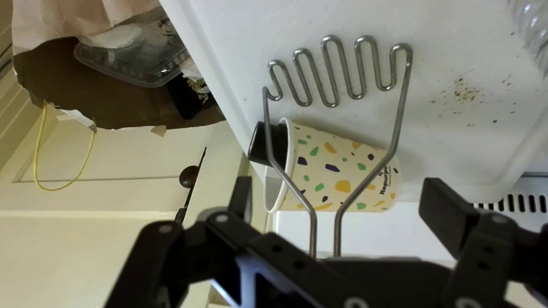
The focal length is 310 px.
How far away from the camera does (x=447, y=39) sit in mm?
201

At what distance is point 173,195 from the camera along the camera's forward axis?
0.768m

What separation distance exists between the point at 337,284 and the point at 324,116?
21.7 cm

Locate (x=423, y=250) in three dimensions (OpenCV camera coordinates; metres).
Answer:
(0.184, 0.120, 0.393)

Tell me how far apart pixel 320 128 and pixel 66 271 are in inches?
30.43

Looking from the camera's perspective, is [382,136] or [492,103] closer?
[492,103]

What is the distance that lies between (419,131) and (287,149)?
0.391ft

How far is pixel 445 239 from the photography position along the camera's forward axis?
0.446ft

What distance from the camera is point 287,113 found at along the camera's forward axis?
0.284m

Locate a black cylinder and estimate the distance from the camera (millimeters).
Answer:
(272, 143), 273 millimeters

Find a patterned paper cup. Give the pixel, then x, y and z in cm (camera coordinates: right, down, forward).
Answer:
(342, 171), at (5.5, 1.3, 25.9)

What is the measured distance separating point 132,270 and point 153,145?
861 mm

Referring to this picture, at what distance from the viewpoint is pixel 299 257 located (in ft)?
0.287

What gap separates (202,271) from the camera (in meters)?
0.115

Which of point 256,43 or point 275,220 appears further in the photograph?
point 275,220

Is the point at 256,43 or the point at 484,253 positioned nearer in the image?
the point at 484,253

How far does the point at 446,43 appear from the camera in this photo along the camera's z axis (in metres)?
0.203

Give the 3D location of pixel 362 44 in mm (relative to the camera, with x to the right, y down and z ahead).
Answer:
(58, -75, 212)

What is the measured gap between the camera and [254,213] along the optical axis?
0.561 metres
